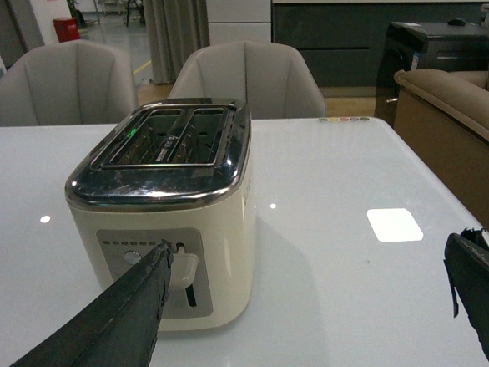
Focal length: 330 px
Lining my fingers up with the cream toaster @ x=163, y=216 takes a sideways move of 88 millimetres left.
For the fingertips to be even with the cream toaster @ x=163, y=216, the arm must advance 126 millimetres.
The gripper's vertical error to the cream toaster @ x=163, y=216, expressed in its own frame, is 87 millimetres down.
